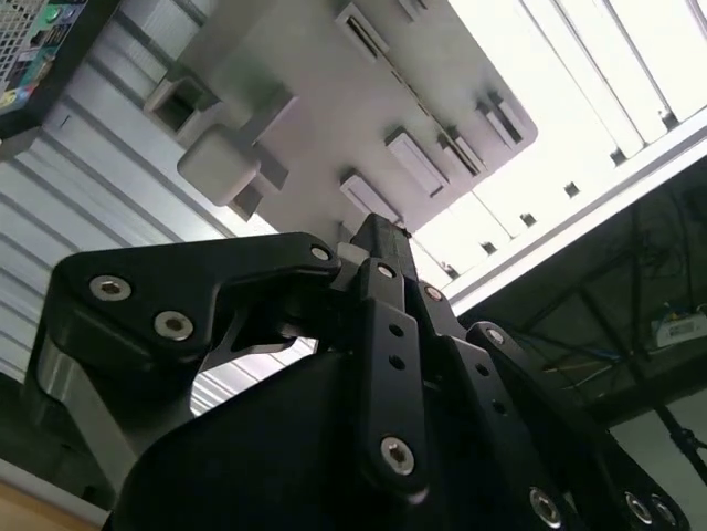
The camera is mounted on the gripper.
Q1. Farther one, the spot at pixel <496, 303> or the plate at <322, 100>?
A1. spot at pixel <496, 303>

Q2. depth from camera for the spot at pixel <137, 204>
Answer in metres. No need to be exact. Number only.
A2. 0.37

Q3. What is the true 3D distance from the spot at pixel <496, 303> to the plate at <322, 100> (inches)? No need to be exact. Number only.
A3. 46

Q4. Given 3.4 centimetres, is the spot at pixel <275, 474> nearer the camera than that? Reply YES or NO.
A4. NO

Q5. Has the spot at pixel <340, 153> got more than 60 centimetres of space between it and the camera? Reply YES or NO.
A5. NO

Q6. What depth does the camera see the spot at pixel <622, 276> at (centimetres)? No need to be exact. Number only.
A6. 129

